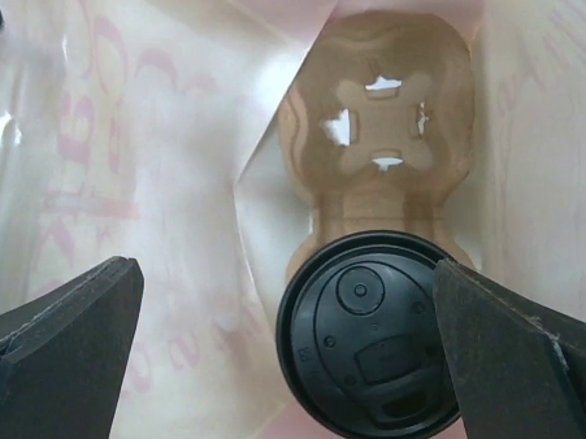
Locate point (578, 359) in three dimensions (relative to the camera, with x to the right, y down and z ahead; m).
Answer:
(0.044, 0.022, 0.078)

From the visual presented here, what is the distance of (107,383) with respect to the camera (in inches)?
4.90

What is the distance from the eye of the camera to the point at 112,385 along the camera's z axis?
128 millimetres

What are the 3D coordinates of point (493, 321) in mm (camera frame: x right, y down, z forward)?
(43, 22, 108)

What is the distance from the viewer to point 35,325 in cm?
9.5

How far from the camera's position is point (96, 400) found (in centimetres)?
11.8

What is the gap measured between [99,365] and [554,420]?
3.75 inches

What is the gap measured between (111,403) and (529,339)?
9.8cm

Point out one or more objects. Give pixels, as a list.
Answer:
- bag [142, 156]
- pulp carrier [382, 143]
- round black lid [369, 338]

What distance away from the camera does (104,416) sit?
12.4 centimetres

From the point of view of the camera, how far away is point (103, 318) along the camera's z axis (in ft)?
0.399

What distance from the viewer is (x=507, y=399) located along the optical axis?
0.102 metres

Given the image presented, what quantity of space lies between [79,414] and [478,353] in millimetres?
89

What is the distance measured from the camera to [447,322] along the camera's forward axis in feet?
0.456
